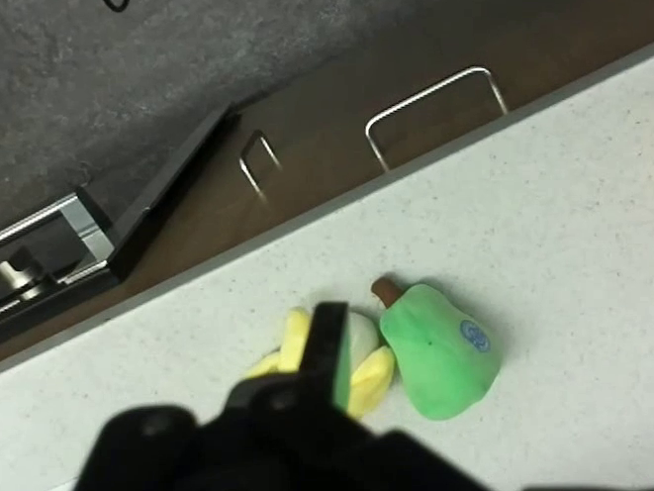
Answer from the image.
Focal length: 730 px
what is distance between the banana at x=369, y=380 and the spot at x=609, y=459 That's roughly 211 millimeters.
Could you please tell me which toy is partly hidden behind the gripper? The yellow and white banana plush
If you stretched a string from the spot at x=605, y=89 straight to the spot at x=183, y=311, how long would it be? It comes to 308 millimeters.
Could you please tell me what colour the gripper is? The gripper is mostly black.
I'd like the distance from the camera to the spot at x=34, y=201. The camera is 1505 millimeters from the spot at x=34, y=201.
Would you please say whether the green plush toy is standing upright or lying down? Lying down
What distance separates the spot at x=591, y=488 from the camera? About 96 millimeters.
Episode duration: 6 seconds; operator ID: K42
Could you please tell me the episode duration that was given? 6 seconds
